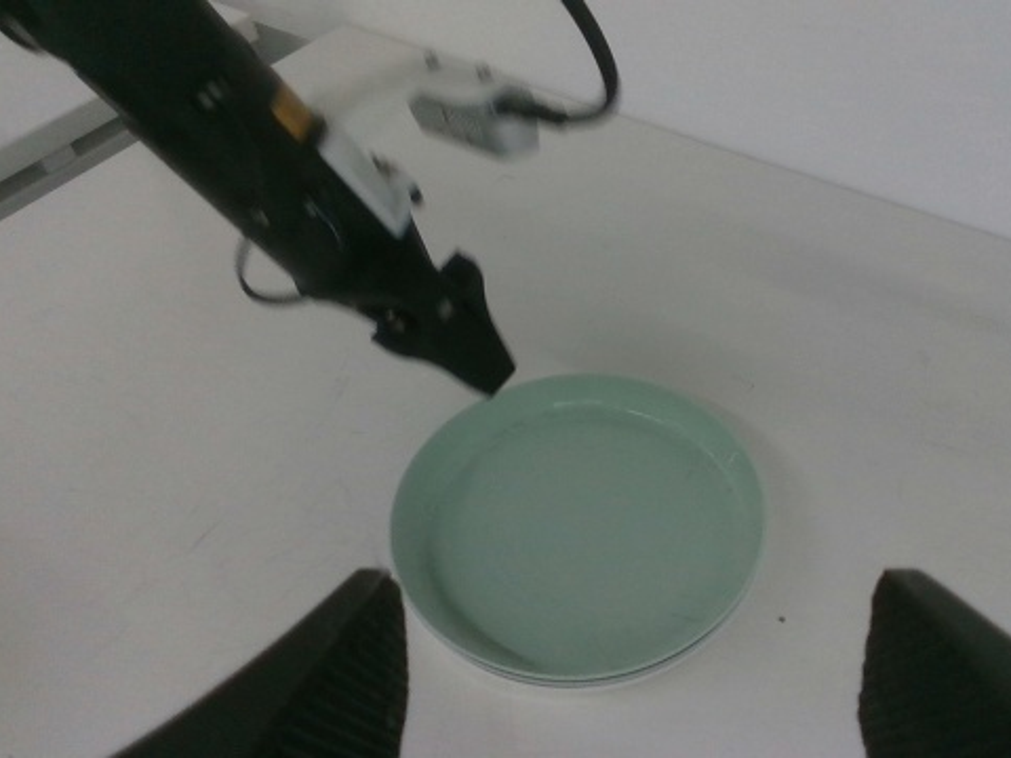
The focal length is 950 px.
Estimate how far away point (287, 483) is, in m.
0.529
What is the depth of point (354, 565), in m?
0.490
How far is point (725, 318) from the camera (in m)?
0.599
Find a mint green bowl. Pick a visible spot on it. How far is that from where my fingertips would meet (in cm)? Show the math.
Where the fingertips would meet: pixel (641, 632), depth ≈ 11.9 cm
Mint green bowl: pixel (580, 525), depth ≈ 49.5 cm
Forward = object depth − fingertip depth = 49.5 − 11.9 = 37.6 cm
Right of the fingertips ≈ -1.1 cm
Down from the fingertips ≈ 4.5 cm
Total distance = √(forward² + right² + down²) = √(37.6² + (-1.1)² + 4.5²) = 37.9 cm
